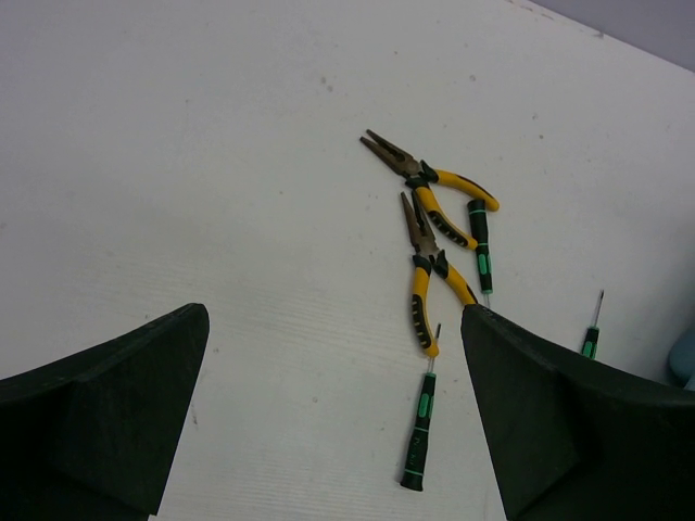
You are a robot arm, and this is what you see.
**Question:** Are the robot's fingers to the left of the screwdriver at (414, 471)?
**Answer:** yep

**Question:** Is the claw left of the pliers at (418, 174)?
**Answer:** yep

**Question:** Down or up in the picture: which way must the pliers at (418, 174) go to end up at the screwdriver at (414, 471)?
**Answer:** down

